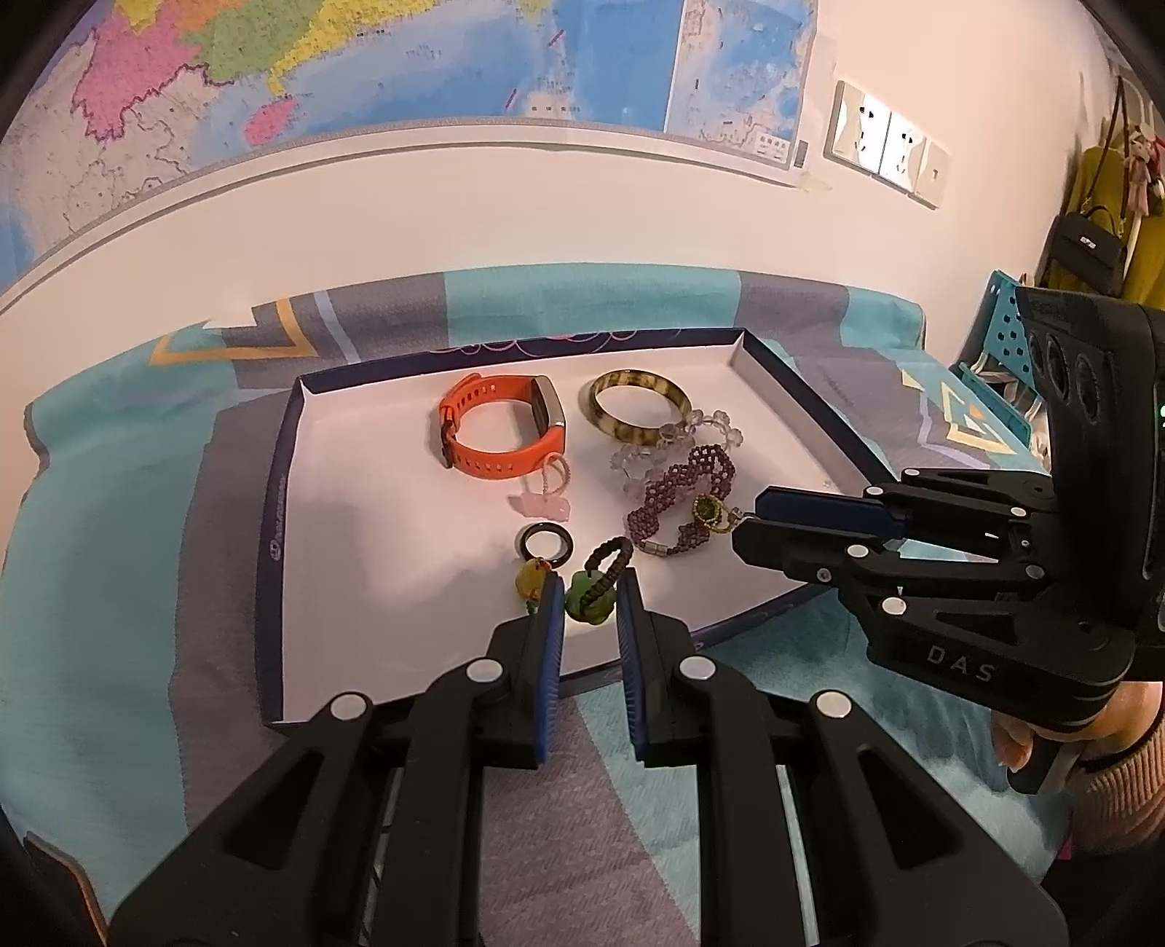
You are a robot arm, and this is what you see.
I need the tray located at (390,560) at the green corded charm. Do I move it left or right in the picture?
right
What camera-frame translation would place the orange watch located at (475,389) exactly where the green corded charm located at (592,590) is (left/right, up/down, forward/back)? [centimetres]
6.2 centimetres to the right, 7.7 centimetres down, 11.8 centimetres back
Quick check: is the orange watch too wide for fingers that open to 10 centimetres? Return a boolean.
false
To place the tray located at (390,560) at the orange watch, would a person move it down or up in the picture?
up
